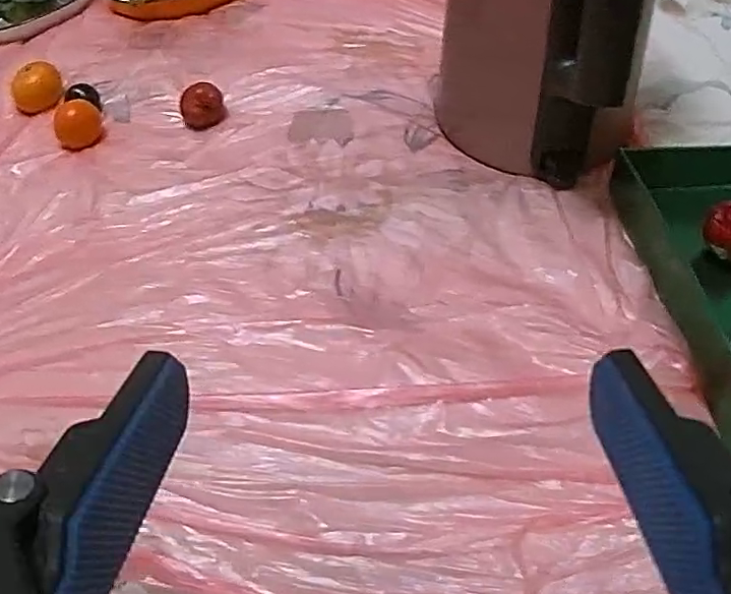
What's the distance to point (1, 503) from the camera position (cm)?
7.3 centimetres
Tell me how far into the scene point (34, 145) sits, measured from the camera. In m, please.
0.411 metres
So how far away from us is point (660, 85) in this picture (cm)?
43.1 centimetres
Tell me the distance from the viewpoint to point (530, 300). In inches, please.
11.7 inches
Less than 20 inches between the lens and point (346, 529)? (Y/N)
Y
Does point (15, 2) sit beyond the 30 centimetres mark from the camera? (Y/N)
Y
